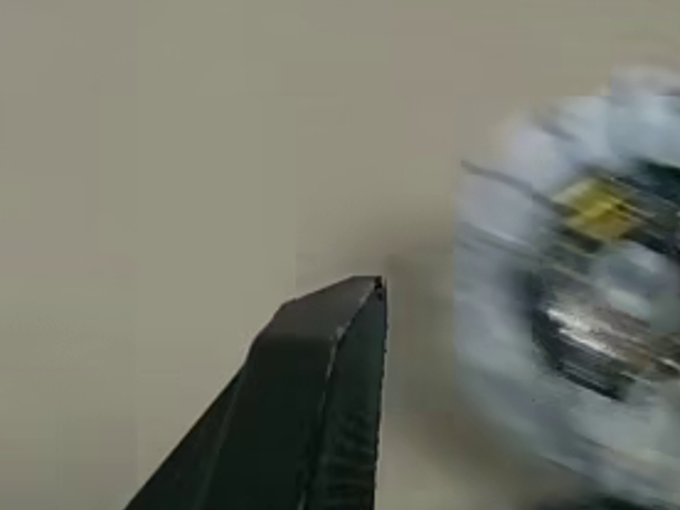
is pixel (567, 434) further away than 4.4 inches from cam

Yes.

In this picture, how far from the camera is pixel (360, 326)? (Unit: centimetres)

9.1 centimetres.

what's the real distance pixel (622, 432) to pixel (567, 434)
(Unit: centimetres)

1.2 centimetres.

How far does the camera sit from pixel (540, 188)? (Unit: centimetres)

21.4 centimetres.

